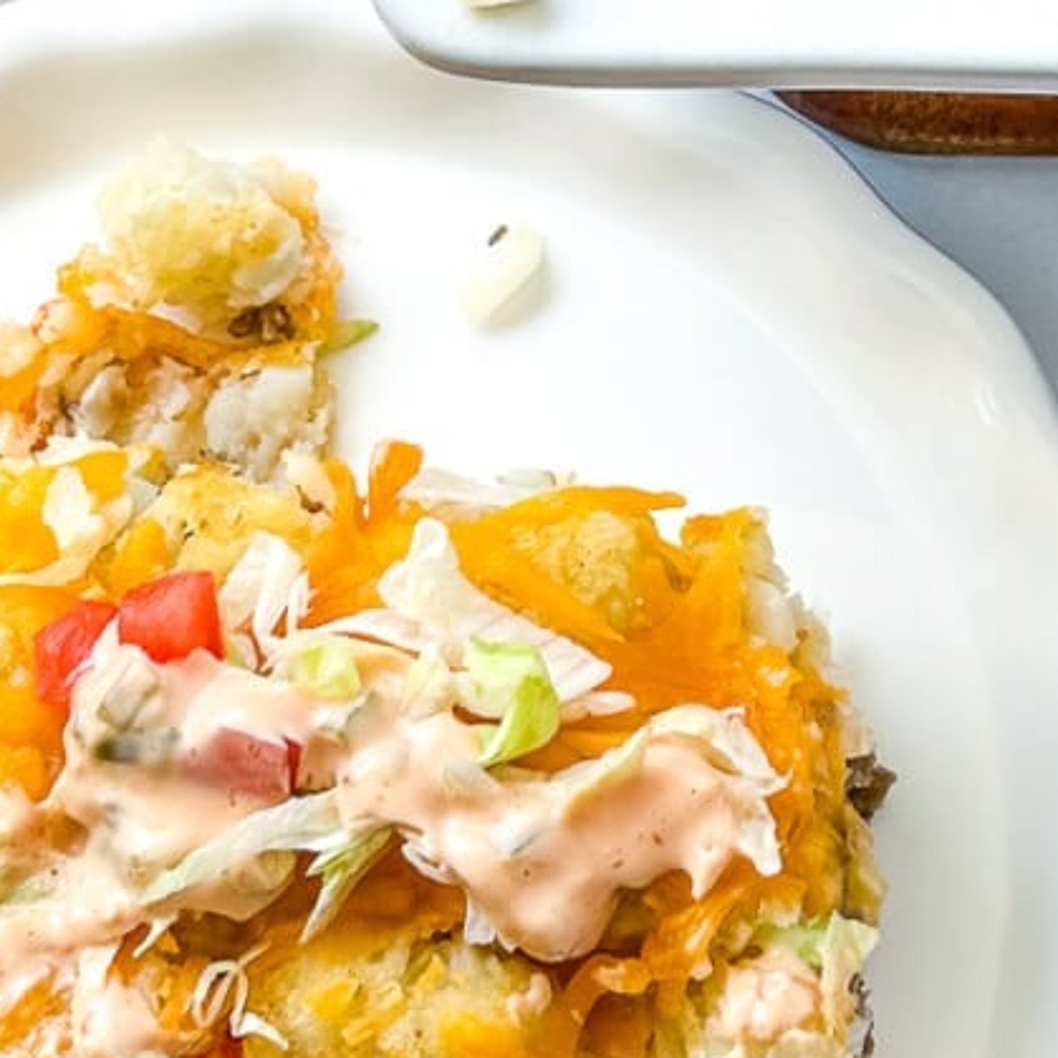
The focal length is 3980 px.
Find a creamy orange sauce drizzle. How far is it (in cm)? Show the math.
Position in the image: (372, 784)
Edges: (8, 821), (761, 799)
Size in the image = √((761 - 8)² + (821 - 799)²) = 753 px
True size ≈ 8.1 cm
Distance from the camera = focal length × true size / size in the image = 3980 × 8.1 / 753 = 42.8 cm
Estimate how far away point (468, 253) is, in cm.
50.5
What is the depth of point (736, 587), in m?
0.453
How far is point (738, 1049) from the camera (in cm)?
43.0
